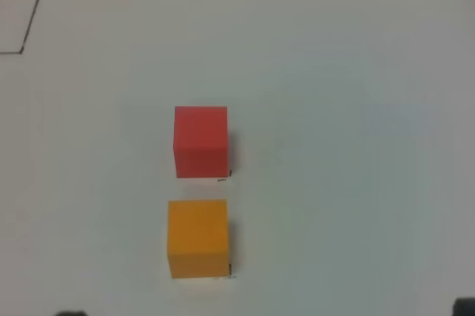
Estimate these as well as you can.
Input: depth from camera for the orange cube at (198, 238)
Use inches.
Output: Roughly 14.3 in.
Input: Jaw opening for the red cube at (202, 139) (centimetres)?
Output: Roughly 4.1 cm.
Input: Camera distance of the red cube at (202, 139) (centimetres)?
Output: Roughly 41.2 cm.
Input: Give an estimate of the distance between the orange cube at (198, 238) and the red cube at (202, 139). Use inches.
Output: Roughly 3.3 in.
